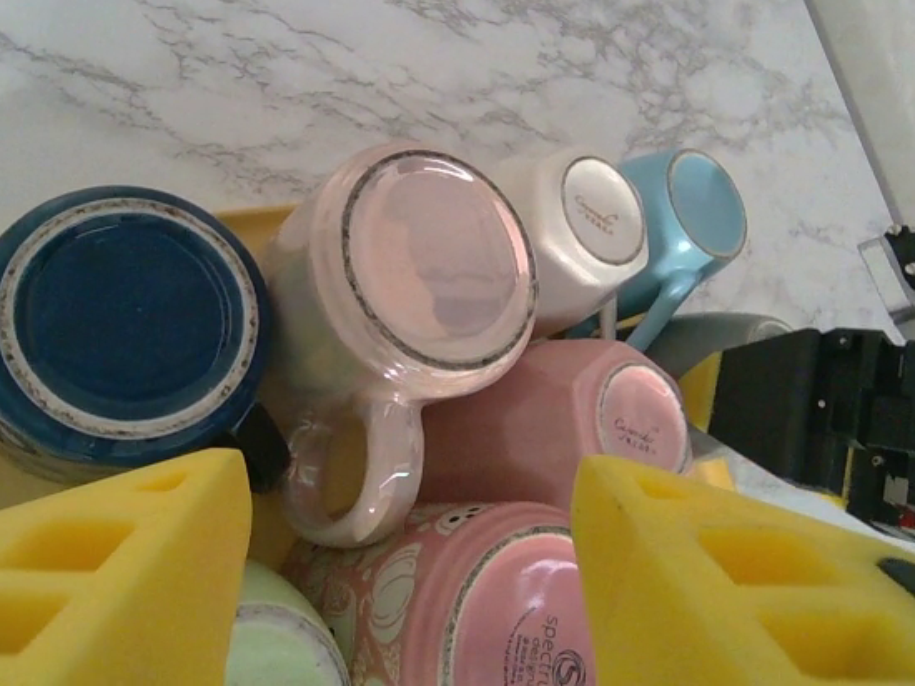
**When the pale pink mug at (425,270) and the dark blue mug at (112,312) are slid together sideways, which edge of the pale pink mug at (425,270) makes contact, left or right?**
left

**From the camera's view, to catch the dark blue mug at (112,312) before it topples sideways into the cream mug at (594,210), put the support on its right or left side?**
right

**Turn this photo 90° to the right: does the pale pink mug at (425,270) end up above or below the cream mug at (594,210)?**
above

